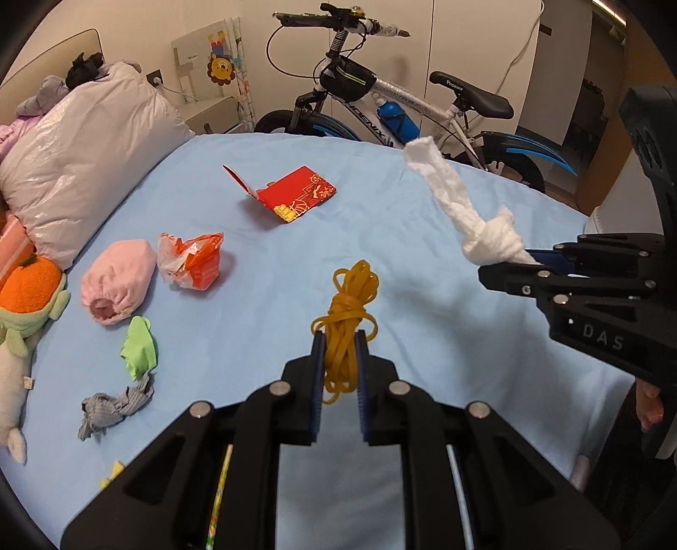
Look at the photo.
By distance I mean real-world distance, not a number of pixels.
the point at [182, 402] distance from the point at [155, 354] = 6 centimeters
the point at [517, 117] depth estimate = 70 centimeters
green scrap visible = yes
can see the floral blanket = no
pink rolled cloth pixel = [116, 286]
line length the bicycle near [402, 97] to the point at [232, 370] = 76 centimeters
